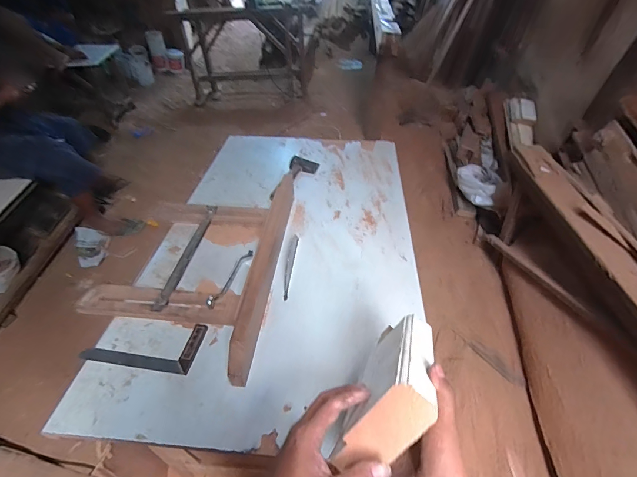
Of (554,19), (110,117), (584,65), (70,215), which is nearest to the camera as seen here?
(584,65)

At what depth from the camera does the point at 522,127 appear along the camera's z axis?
1.848m

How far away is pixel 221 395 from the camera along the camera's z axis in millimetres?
651

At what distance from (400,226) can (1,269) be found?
1.928m

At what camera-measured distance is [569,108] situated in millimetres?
1556

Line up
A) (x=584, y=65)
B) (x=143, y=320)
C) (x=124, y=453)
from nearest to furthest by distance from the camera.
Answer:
(x=143, y=320) → (x=124, y=453) → (x=584, y=65)

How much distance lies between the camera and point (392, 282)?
0.838 metres

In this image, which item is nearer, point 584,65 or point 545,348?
point 545,348

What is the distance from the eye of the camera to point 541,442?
1199 mm

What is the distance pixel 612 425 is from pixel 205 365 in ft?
3.886

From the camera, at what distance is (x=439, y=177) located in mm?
2225

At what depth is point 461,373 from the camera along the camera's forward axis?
1424 mm

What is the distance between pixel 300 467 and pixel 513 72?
255.6 cm

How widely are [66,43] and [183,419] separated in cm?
239.9

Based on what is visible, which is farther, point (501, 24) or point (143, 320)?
point (501, 24)

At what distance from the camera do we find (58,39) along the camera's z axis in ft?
6.379

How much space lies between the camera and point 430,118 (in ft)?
7.560

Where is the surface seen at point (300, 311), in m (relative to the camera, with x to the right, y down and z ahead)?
(-0.042, 0.174, 0.788)

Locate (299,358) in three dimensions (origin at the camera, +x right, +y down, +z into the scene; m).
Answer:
(-0.041, 0.256, 0.707)

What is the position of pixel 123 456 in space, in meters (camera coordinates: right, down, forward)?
(-0.525, 0.590, 0.897)

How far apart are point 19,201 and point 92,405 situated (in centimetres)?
137.2

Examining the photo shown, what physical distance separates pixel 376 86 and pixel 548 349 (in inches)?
79.24

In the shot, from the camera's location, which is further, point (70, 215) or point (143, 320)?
point (70, 215)
